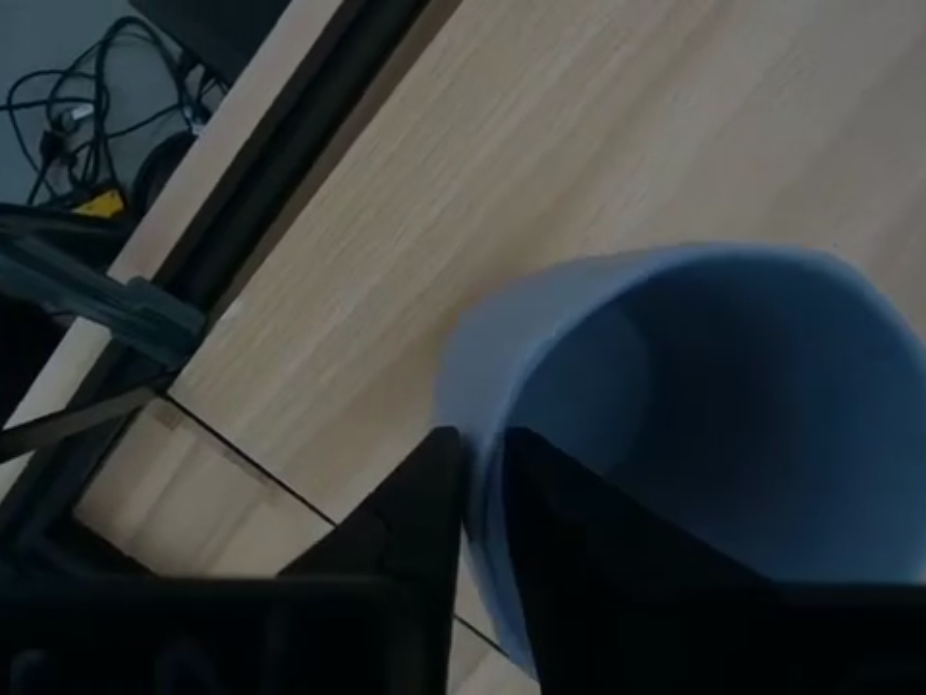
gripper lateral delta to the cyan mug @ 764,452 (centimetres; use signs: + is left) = -6.4
